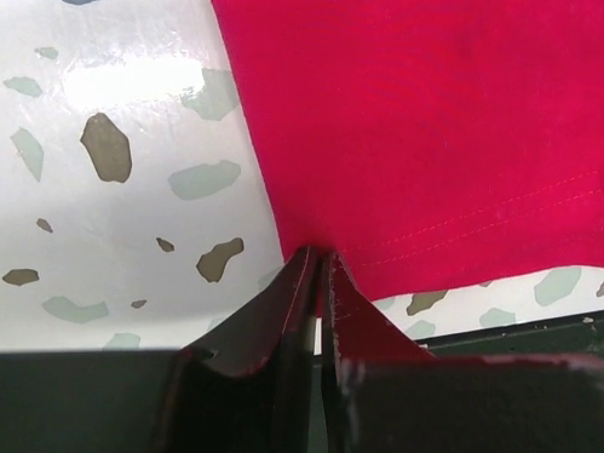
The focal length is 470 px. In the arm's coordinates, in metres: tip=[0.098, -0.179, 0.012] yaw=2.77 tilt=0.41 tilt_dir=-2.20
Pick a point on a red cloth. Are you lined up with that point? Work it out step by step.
Red cloth: pixel (478, 72)
Where the gripper would land: (318, 252)
Offset right in the picture ≈ 0.045 m
Offset up in the picture ≈ 0.057 m
Picture right, in the arm's axes = (cos(yaw), sin(yaw)) = (cos(2.77), sin(2.77)) = (-0.932, 0.363)
Picture up, in the arm's axes = (-sin(yaw), cos(yaw)) = (-0.363, -0.932)
Move = offset right · picture right + offset up · picture up = 0.045 · (-0.932, 0.363) + 0.057 · (-0.363, -0.932) = (-0.063, -0.037) m
Target = tip + move = (0.098, -0.179) + (-0.063, -0.037) = (0.035, -0.216) m
Length of the move = √((-0.063)² + (-0.037)²) = 0.073 m
Lined up (within 0.02 m)? 0.073 ≥ 0.02, so no
